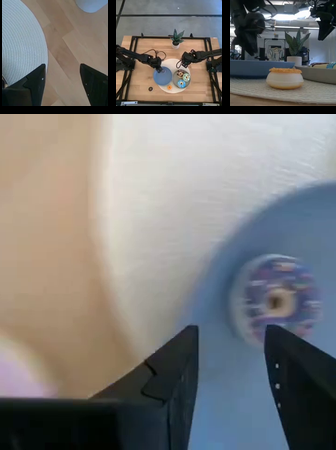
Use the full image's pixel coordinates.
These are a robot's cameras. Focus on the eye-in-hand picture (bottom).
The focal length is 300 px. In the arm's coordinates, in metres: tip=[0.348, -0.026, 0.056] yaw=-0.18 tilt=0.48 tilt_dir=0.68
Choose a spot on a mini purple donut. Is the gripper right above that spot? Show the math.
Mini purple donut: at (275, 299)
Where the gripper would land: (185, 323)
Error right in the image ≈ 0.049 m
Error up in the image ≈ 0.012 m
Image right, in the arm's axes = (cos(yaw), sin(yaw)) = (cos(-0.18), sin(-0.18)) = (0.984, -0.179)
Image up, in the arm's axes = (-sin(yaw), cos(yaw)) = (0.179, 0.984)
Move = error right × image right + error up × image up = 0.049 × (0.984, -0.179) + 0.012 × (0.179, 0.984) = (0.050, 0.003) m
Goal = tip + move = (0.348, -0.026) + (0.050, 0.003) = (0.398, -0.023) m
Length of the move = √(0.050² + 0.003²) = 0.050 m
Lined up (within 0.02 m)? 0.050 ≥ 0.02, so no
